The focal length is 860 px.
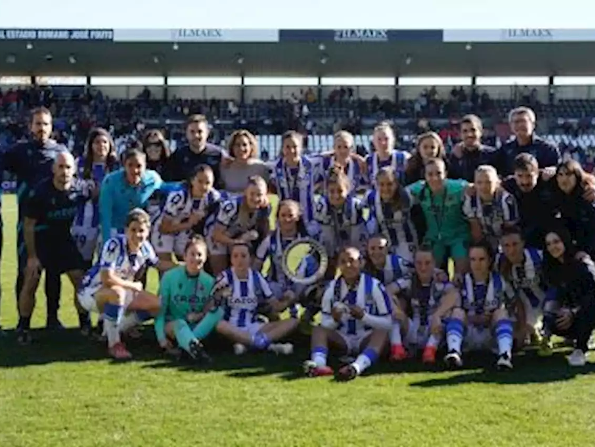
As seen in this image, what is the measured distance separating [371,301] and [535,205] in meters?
1.48

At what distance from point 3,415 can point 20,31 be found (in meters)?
28.9

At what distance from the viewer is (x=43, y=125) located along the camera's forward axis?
6766mm

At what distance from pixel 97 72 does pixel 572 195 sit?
32939mm

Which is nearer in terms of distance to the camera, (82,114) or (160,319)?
(160,319)

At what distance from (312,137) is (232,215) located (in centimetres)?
2763

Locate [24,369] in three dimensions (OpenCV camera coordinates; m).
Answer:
(-1.81, 0.97, 5.72)

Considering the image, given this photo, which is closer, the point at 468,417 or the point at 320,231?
the point at 468,417

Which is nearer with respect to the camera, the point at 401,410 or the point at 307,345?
the point at 401,410

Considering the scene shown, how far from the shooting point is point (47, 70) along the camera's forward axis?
37.1 metres

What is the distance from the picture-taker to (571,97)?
37.4m

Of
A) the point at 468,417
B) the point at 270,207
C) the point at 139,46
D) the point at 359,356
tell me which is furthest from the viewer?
the point at 139,46

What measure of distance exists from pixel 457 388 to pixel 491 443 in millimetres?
1042

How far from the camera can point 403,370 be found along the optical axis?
18.8 feet

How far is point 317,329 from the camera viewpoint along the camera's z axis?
19.7 feet

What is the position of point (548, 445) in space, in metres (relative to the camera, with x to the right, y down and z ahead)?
(1.22, 1.08, 4.22)

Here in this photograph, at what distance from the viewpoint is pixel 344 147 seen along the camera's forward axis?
713cm

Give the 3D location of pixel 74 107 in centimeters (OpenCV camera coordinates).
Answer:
(-918, -478, 3544)

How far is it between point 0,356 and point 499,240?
3.70m

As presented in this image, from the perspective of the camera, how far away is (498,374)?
5667 millimetres

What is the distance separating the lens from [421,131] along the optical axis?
109 ft

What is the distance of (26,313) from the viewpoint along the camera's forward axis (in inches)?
261

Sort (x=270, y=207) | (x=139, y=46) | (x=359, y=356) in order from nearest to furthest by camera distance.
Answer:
(x=359, y=356)
(x=270, y=207)
(x=139, y=46)
